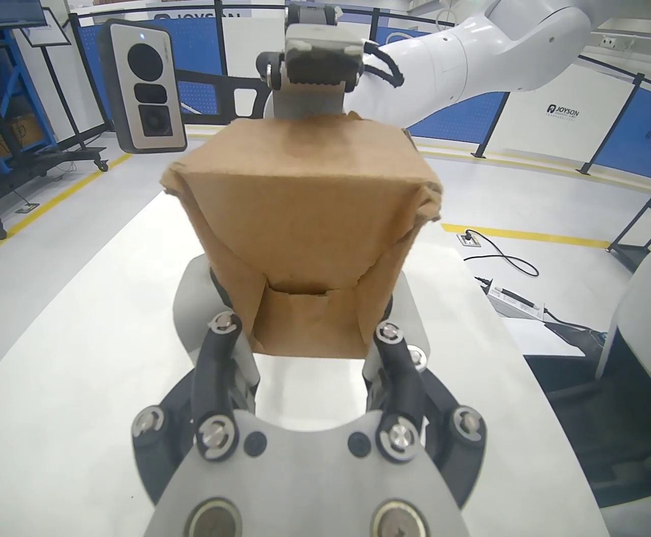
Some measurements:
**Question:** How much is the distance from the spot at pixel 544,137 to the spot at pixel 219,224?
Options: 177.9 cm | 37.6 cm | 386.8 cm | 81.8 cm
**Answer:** 386.8 cm

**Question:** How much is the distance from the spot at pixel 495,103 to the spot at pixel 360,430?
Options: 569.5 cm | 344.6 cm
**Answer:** 344.6 cm

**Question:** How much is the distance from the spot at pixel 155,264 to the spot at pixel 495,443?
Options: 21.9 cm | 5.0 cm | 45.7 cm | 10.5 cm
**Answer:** 45.7 cm

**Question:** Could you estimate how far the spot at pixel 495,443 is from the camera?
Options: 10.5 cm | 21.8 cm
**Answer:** 21.8 cm

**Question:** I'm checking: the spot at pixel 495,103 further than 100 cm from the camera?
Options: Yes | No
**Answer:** Yes

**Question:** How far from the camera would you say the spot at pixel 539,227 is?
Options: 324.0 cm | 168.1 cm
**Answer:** 168.1 cm

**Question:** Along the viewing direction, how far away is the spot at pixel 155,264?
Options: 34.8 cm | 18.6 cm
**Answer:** 34.8 cm

